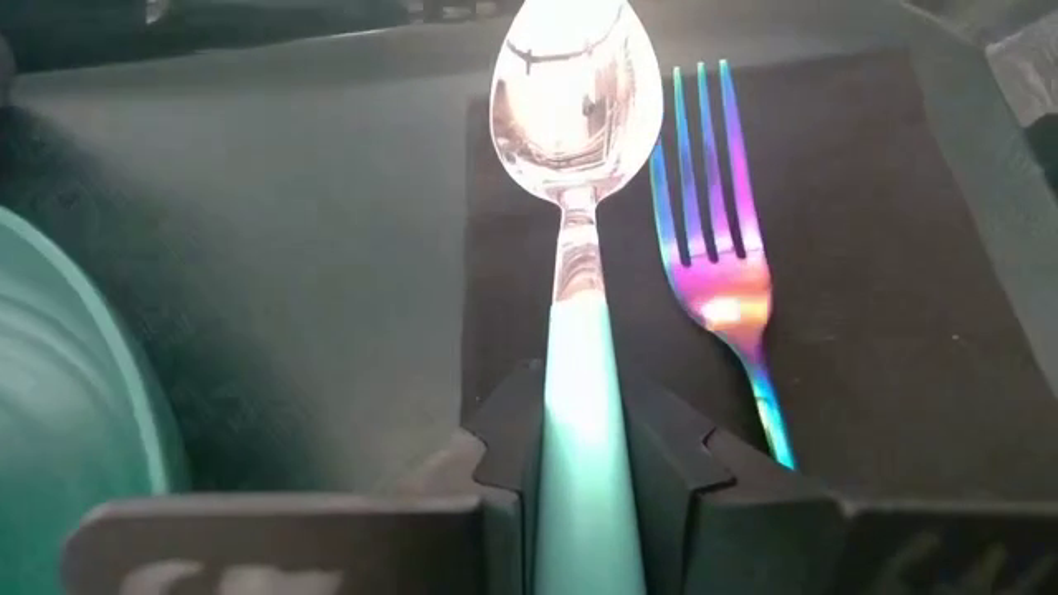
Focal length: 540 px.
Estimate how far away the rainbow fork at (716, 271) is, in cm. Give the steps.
Actual size ≈ 2.2 cm
Endpoints: (669, 280), (766, 262)
Size in pixels = √((766 − 669)² + (280 − 262)²) = 99 px
Depth = focal length × actual size / size in pixels = 540 × 2.2 / 99 = 12.0 cm
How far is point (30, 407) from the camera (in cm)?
12.5
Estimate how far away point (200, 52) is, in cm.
18.3
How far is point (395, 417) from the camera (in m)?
0.125
